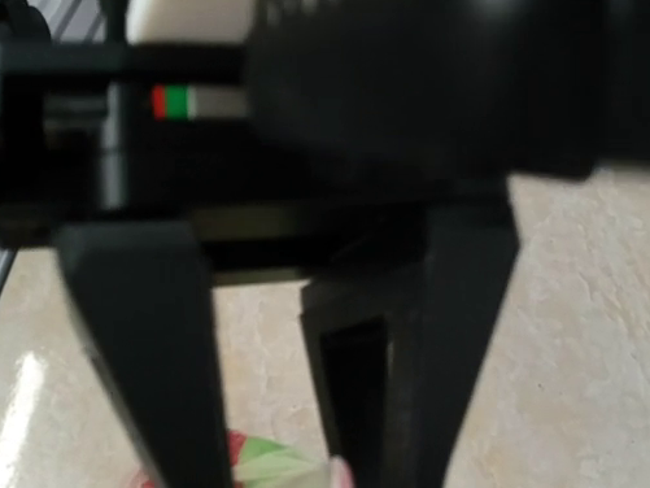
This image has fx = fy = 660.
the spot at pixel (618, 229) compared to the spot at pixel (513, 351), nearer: spot at pixel (513, 351)
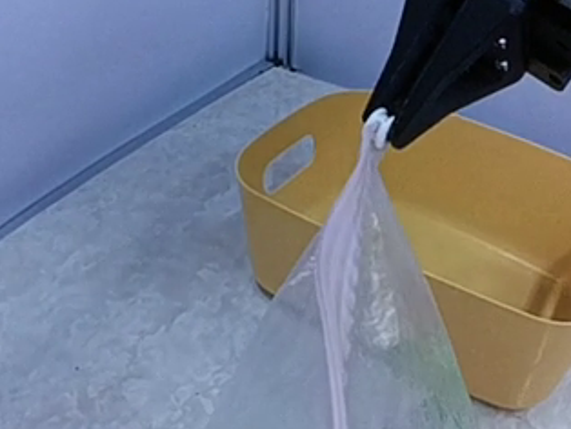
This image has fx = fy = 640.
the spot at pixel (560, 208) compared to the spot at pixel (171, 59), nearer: spot at pixel (560, 208)
